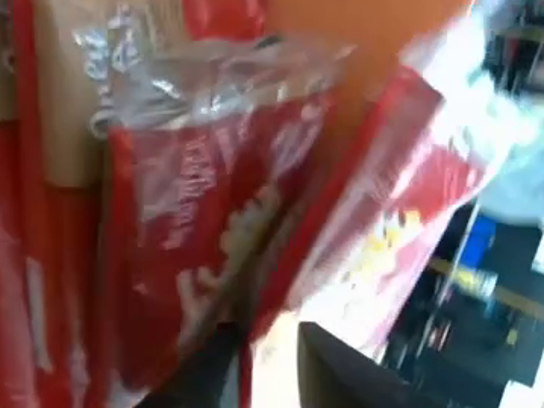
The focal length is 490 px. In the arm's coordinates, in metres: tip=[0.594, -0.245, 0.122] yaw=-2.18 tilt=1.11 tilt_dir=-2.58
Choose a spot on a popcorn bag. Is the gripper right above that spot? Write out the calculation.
Popcorn bag: at (93, 26)
Where the gripper would land: (273, 338)
Error right in the picture ≈ -0.014 m
Error up in the picture ≈ 0.065 m
Picture right, in the arm's axes = (cos(yaw), sin(yaw)) = (cos(-2.18), sin(-2.18)) = (-0.572, -0.820)
Picture up, in the arm's axes = (-sin(yaw), cos(yaw)) = (0.820, -0.572)
Move = error right × picture right + error up × picture up = -0.014 × (-0.572, -0.820) + 0.065 × (0.820, -0.572) = (0.061, -0.026) m
Target = tip + move = (0.594, -0.245) + (0.061, -0.026) = (0.655, -0.271) m
Distance to move = √(0.061² + (-0.026)²) = 0.066 m
Lined up (within 0.02 m)? 0.066 ≥ 0.02, so no
